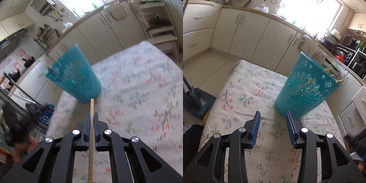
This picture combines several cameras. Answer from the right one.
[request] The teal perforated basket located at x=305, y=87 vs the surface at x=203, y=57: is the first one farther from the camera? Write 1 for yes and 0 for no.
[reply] 0
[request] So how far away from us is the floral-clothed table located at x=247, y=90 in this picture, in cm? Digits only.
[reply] 23.8
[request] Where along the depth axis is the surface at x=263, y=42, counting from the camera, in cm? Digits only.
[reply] 99.0
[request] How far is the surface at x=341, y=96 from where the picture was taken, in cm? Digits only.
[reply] 83.3
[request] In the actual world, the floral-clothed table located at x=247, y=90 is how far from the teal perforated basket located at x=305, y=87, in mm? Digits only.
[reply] 155
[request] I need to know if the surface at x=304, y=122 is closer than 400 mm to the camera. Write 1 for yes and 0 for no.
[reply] 1
